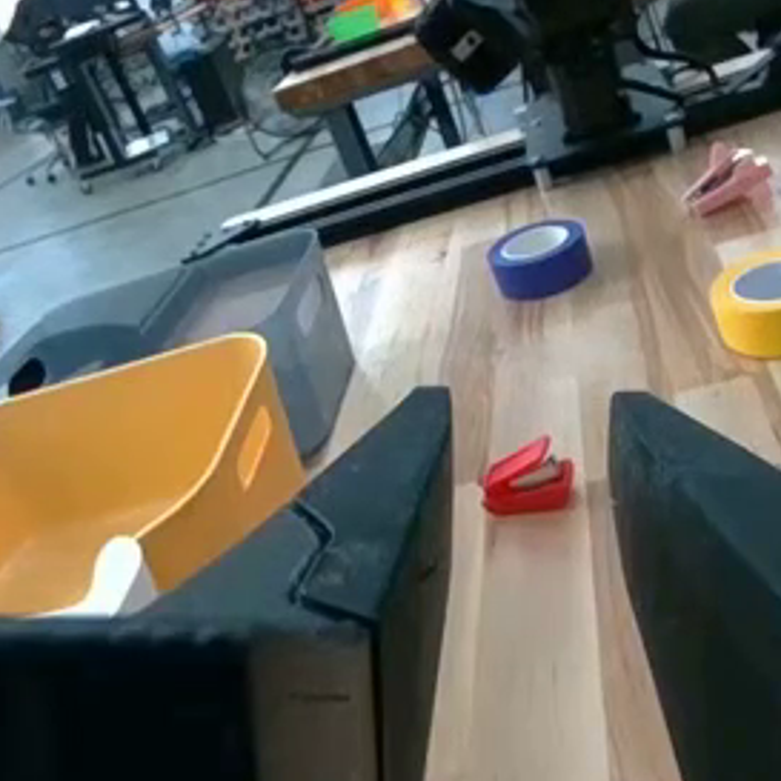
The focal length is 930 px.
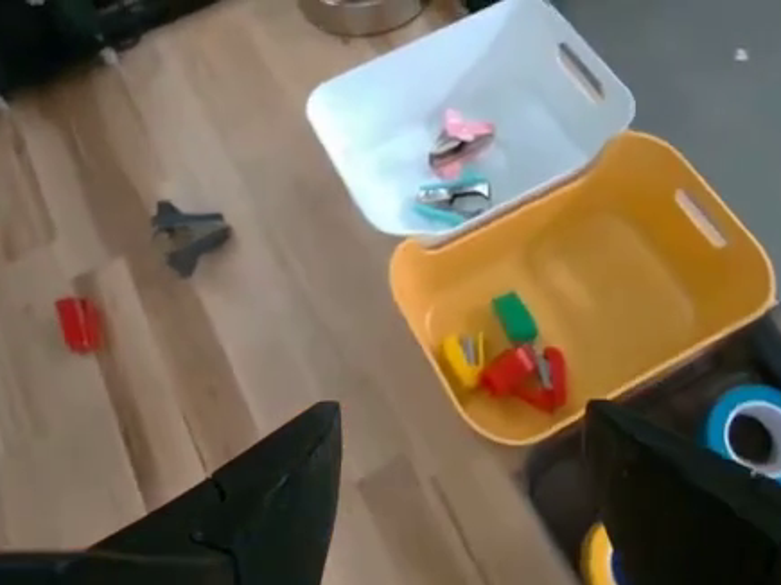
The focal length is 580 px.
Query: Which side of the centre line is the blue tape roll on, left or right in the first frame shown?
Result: right
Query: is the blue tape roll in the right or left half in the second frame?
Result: right
